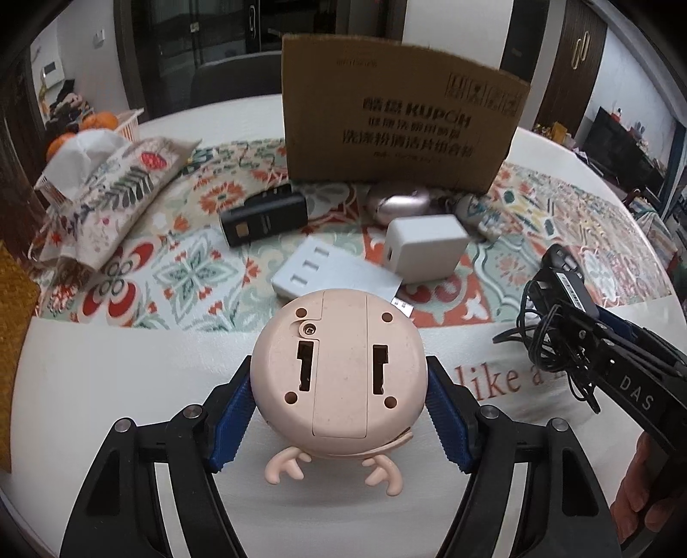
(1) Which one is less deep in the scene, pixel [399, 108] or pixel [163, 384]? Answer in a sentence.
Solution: Between pixel [399, 108] and pixel [163, 384], the one more in the foreground is pixel [163, 384].
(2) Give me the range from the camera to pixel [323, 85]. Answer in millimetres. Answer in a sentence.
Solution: Pixel [323, 85] is at a depth of 160 mm.
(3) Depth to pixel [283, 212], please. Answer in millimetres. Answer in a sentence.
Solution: The range from the camera to pixel [283, 212] is 198 mm.
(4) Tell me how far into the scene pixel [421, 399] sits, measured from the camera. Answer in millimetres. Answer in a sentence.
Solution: Pixel [421, 399] is at a depth of 85 mm.
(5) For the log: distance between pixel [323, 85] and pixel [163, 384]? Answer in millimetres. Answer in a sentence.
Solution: The distance of pixel [323, 85] from pixel [163, 384] is about 246 mm.
